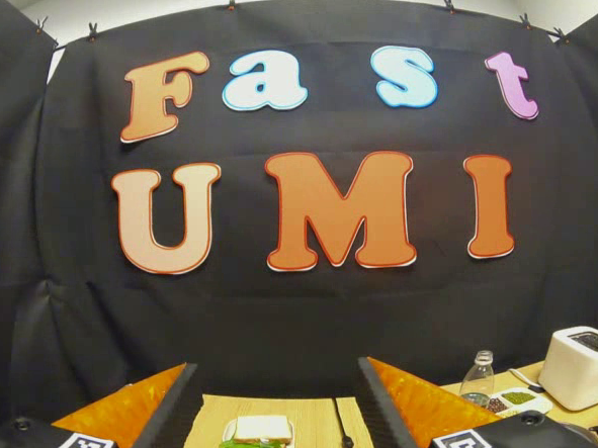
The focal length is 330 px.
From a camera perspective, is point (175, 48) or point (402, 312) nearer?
point (402, 312)

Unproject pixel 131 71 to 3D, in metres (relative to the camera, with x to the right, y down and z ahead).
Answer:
(-0.543, -0.577, 0.852)

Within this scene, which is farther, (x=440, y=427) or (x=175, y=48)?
(x=175, y=48)

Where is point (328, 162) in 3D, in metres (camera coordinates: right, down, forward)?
(0.072, -0.167, 0.759)

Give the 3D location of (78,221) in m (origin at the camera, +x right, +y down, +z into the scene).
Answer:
(-0.630, -0.004, 0.773)

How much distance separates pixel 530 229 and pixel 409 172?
0.394m

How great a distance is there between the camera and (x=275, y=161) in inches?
30.20

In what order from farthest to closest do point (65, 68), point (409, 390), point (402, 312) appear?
point (65, 68) → point (402, 312) → point (409, 390)

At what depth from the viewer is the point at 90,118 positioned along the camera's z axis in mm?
828

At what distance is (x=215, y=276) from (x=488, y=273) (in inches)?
26.95

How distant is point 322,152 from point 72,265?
77.4 cm

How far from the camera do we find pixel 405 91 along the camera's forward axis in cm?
77.0

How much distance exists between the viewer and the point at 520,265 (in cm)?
70.3

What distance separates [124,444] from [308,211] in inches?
27.55

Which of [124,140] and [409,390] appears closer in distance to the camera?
[409,390]

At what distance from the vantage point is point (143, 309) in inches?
30.30

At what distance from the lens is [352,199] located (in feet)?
2.451

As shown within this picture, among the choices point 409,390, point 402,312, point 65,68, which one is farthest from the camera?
point 65,68

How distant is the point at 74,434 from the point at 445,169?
2.744ft

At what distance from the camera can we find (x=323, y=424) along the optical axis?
1.835 feet

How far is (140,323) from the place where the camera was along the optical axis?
0.770 meters

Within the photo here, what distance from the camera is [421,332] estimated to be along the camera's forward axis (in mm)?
704

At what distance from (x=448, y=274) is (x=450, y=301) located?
0.076 m
